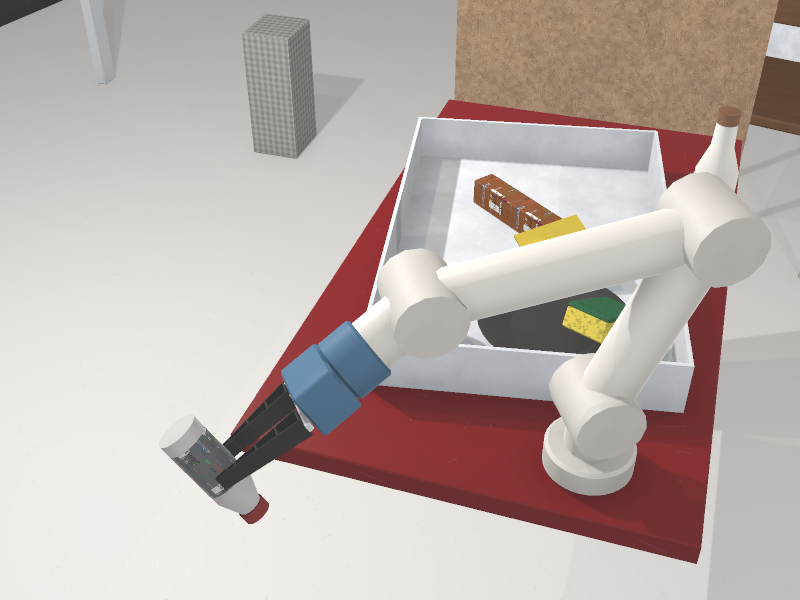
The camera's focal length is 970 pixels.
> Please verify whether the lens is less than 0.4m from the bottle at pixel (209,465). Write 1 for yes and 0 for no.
0
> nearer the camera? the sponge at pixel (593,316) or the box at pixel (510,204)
the sponge
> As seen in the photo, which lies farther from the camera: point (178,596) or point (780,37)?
point (780,37)
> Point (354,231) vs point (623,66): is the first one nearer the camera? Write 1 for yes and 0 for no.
0
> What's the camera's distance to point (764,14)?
approximately 1.69m
